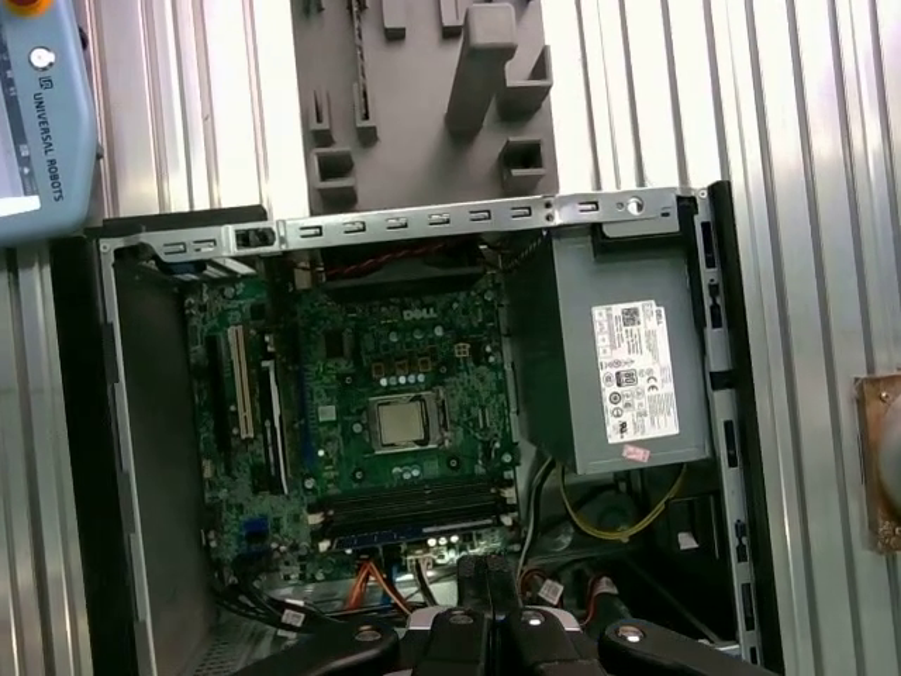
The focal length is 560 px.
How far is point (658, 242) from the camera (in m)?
0.32
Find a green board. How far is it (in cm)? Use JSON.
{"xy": [354, 338], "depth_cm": 44.3}
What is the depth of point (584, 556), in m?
0.46
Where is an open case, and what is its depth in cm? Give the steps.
Location: (424, 223)
Edges: (73, 457), (752, 421)
Apparent span = √((752 - 73)² + (457 - 421)²) = 680 px
True span ≈ 35.5 cm
Distance from the camera = focal length · true span / apparent span = 560 · 35.5 / 680 = 29.2 cm
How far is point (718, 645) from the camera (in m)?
0.31
